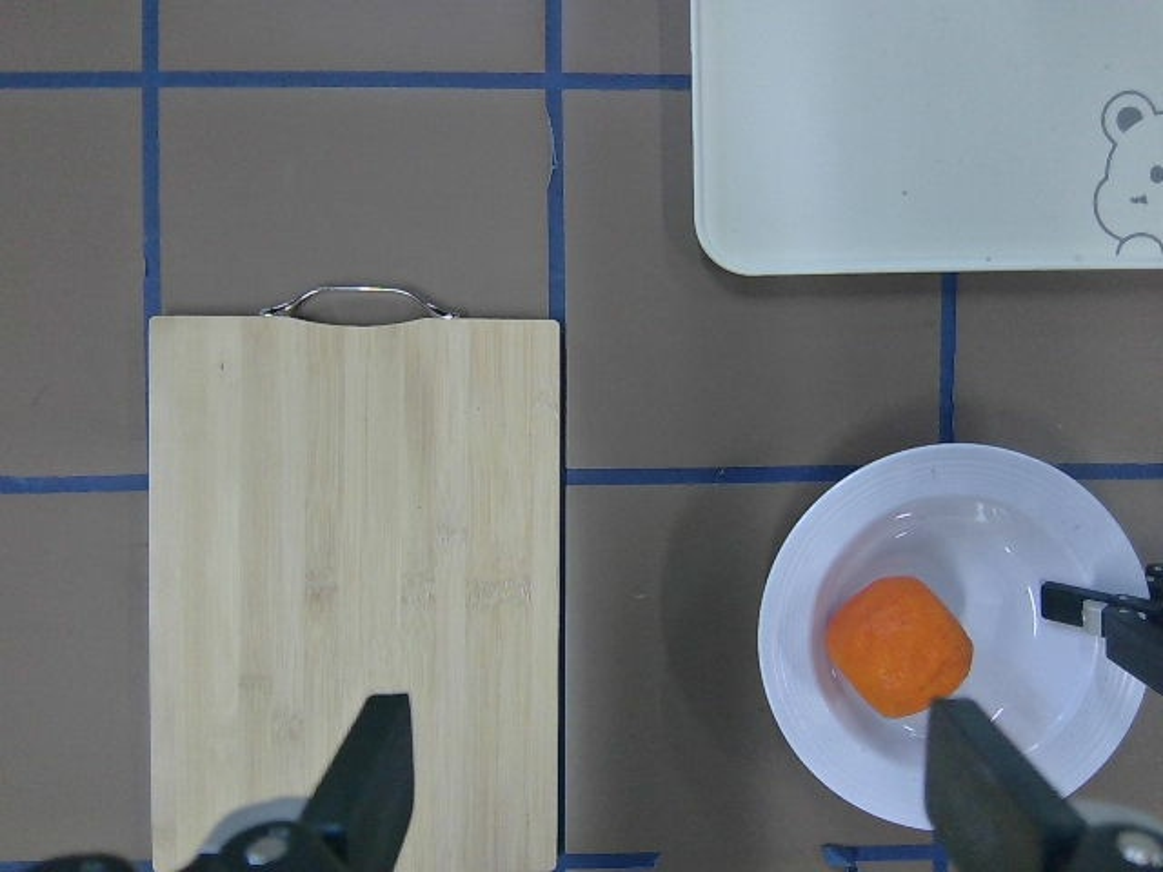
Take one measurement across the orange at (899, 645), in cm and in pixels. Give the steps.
Actual size: about 6.8 cm
Endpoints: (854, 685), (945, 606)
Size in pixels = sqrt((945 - 854)^2 + (685 - 606)^2) = 121 px
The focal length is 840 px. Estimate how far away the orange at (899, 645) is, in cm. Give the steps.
Depth = focal length * actual size / size in pixels = 840 * 6.8 / 121 = 47.2 cm
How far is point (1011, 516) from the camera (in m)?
0.50
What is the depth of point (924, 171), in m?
0.51
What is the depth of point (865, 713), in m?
0.51
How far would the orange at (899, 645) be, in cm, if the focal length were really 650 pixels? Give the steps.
Depth = focal length * actual size / size in pixels = 650 * 6.8 / 121 = 36.5 cm
